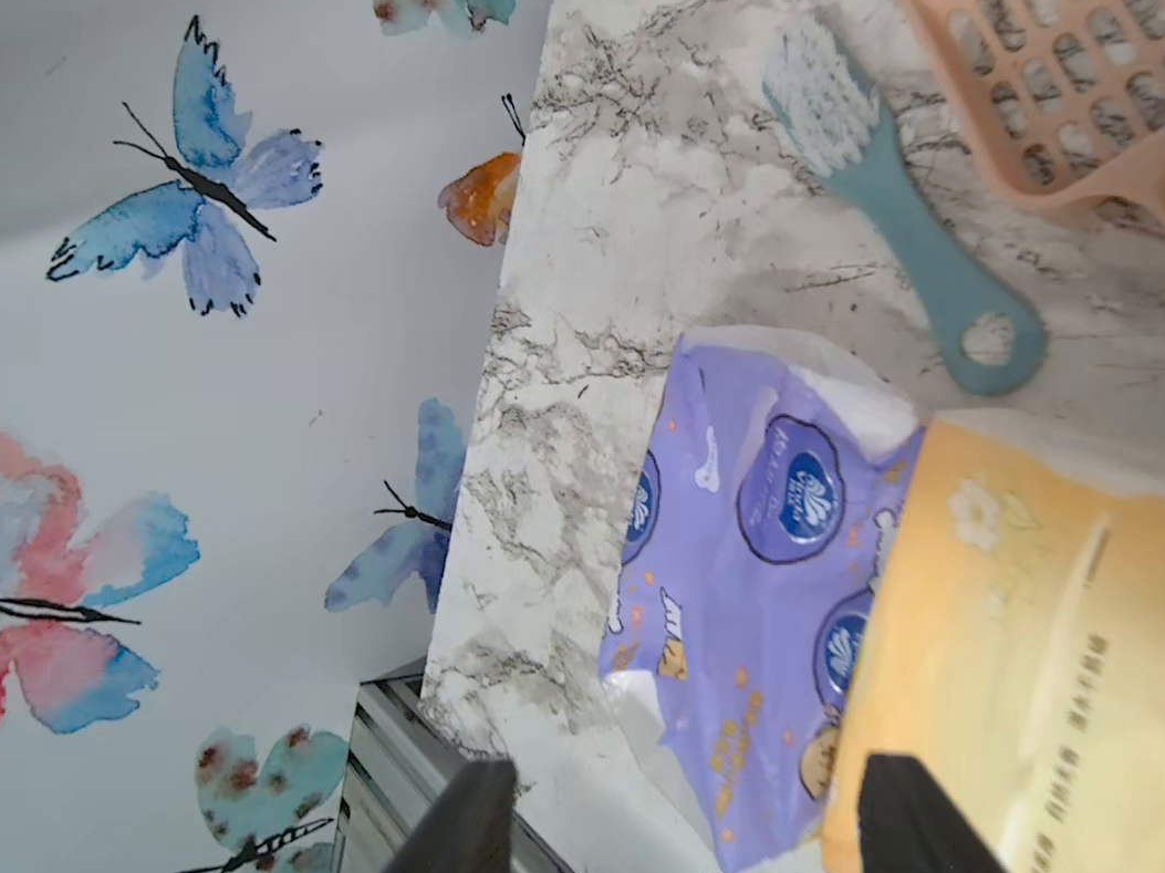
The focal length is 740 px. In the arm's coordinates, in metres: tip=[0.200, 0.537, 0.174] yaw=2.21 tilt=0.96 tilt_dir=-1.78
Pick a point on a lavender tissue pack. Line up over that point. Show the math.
Lavender tissue pack: pixel (769, 490)
Going straight down, the gripper lands at: (1006, 695)
Gap right in the picture ≈ -0.070 m
Gap up in the picture ≈ 0.050 m
Picture right, in the arm's axes = (cos(yaw), sin(yaw)) = (cos(2.21), sin(2.21)) = (-0.597, 0.803)
Picture up, in the arm's axes = (-sin(yaw), cos(yaw)) = (-0.803, -0.597)
Move = gap right × picture right + gap up × picture up = -0.070 × (-0.597, 0.803) + 0.050 × (-0.803, -0.597) = (0.002, -0.086) m
New position = tip + move = (0.200, 0.537) + (0.002, -0.086) = (0.202, 0.451) m
Distance to move = √(0.002² + (-0.086)²) = 0.086 m
Lined up before the move (within 0.02 m)? 0.086 ≥ 0.02, so no
